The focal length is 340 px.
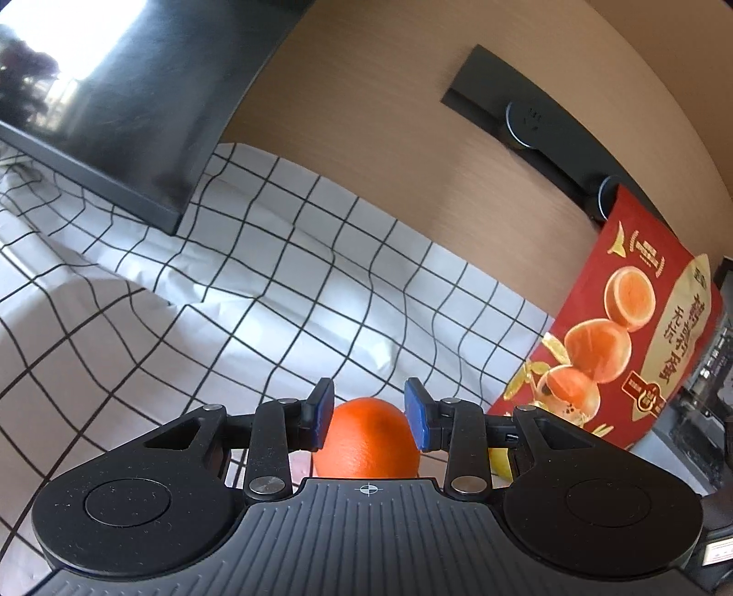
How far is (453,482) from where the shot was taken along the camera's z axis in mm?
62

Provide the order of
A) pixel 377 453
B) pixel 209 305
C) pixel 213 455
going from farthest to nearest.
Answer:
pixel 209 305 → pixel 377 453 → pixel 213 455

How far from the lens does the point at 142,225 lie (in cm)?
28.4

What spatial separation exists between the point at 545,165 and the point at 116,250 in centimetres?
47.2

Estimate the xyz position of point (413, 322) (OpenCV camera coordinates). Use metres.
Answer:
(0.049, 0.022, 0.360)

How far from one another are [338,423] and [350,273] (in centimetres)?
16.8

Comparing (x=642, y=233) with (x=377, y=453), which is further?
(x=642, y=233)

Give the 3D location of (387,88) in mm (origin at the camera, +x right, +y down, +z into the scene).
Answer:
(22, -227, 313)

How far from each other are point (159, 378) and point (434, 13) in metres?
0.446

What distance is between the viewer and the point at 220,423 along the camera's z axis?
0.269 feet

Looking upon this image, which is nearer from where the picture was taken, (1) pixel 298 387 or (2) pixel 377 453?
(2) pixel 377 453

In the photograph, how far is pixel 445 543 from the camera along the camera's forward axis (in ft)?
0.149

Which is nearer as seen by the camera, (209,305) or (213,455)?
(213,455)

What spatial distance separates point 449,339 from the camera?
15.86 inches

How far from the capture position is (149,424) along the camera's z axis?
0.559 feet

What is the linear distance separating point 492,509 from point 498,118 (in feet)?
1.220

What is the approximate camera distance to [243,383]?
10.21 inches

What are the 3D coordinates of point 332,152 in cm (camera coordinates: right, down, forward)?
(-3.6, -15.6, 33.5)

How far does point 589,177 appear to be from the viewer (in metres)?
0.333

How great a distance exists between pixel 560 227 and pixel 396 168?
0.711 feet

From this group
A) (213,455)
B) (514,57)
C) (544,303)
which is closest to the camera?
(213,455)

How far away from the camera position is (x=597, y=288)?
1.048 feet

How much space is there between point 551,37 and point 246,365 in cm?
50.5
